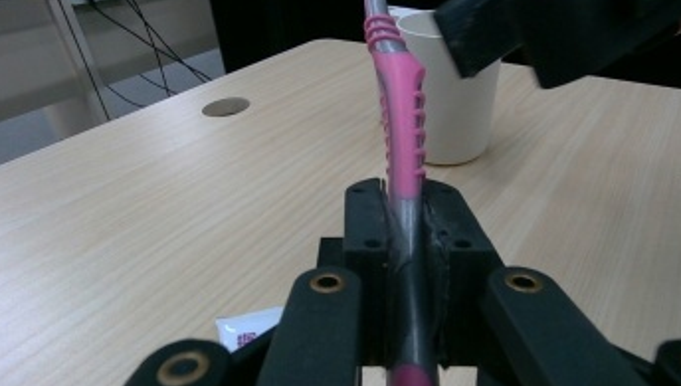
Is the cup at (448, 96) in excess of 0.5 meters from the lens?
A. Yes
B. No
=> B.
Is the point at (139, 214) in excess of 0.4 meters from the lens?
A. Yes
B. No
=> B.
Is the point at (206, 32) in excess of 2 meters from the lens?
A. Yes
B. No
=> B.
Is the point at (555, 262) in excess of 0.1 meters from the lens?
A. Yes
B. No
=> A.
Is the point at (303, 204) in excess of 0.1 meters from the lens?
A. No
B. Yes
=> B.
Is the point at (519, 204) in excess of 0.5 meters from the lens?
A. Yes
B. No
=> B.
